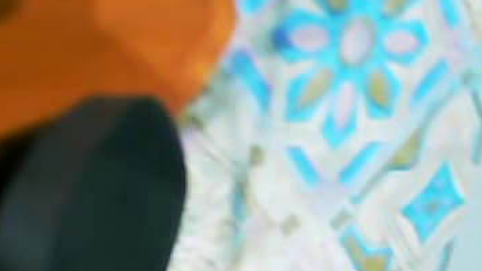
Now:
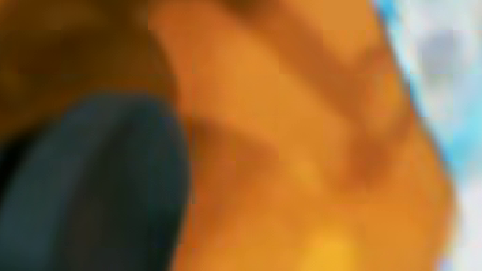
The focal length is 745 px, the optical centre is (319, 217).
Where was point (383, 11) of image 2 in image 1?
out of view
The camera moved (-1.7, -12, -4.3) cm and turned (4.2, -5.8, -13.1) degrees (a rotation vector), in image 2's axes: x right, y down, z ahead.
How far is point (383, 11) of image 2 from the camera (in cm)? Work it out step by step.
Match in image 1: out of view, so can't triangulate
Estimated depth ≈ 18.0 cm
